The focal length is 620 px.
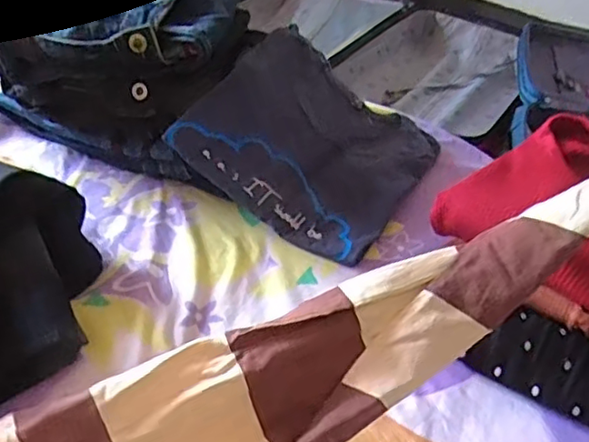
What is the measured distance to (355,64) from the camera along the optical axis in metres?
1.815

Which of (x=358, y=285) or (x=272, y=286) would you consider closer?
(x=358, y=285)

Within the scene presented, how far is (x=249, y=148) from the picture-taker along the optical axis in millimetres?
670

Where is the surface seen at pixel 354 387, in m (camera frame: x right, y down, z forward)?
(0.043, 0.122, 0.450)

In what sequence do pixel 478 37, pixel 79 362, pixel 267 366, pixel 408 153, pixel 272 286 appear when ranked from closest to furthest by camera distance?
pixel 267 366 < pixel 79 362 < pixel 272 286 < pixel 408 153 < pixel 478 37

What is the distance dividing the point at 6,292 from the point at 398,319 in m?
0.313

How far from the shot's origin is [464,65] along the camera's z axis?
6.179 ft

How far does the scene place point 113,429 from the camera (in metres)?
0.407

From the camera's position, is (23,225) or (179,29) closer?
(23,225)

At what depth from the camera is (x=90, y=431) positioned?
0.407m

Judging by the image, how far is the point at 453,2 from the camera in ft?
6.795

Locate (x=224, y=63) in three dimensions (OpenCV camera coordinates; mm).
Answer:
(-78, -174, 682)

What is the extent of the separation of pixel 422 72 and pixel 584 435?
1.546 m

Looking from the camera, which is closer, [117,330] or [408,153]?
[117,330]

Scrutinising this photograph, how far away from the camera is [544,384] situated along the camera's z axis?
515 millimetres

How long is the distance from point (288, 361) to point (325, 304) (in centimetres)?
5.3

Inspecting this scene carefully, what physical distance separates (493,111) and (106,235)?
1.310 metres

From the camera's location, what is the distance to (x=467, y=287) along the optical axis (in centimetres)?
47.5

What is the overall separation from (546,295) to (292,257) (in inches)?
9.52

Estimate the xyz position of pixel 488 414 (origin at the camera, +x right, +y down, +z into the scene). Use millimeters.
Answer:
(160, 159, 509)

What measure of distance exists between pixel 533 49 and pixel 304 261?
122.7 centimetres

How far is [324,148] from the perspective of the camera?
721 mm

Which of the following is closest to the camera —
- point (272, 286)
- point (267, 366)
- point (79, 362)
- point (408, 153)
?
point (267, 366)
